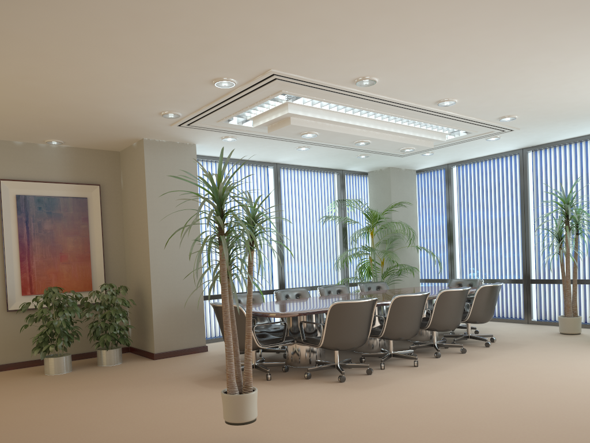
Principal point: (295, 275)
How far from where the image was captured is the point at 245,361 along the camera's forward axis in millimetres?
3521

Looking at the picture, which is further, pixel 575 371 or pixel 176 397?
pixel 575 371

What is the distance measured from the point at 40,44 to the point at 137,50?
719mm

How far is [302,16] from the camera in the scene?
3661 mm

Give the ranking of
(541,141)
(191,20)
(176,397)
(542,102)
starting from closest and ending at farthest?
(191,20) → (176,397) → (542,102) → (541,141)

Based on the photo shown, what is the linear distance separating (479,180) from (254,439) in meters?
7.63

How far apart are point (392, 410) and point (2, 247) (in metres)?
5.48

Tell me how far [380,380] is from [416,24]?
3.32 metres

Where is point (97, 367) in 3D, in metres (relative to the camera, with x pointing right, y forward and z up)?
(-2.58, 6.65, -1.20)

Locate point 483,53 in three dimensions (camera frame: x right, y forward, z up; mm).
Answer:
(1673, 4505, 1963)

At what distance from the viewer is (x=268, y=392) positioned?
5.01 m

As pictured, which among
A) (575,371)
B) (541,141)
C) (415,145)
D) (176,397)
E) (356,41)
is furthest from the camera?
(541,141)

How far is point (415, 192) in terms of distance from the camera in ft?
34.5

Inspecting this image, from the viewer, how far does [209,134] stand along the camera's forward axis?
6869 mm

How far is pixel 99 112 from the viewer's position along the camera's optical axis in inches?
224

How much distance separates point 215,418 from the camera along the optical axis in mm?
4247

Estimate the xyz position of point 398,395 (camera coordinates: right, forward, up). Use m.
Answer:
(0.96, 4.70, -1.11)

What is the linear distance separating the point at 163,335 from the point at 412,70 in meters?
4.65

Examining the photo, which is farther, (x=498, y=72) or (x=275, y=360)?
(x=275, y=360)

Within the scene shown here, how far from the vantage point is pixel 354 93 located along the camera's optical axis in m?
5.40

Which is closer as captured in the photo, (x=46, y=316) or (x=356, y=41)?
(x=356, y=41)

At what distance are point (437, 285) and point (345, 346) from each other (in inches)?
224

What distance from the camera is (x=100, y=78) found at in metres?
4.69
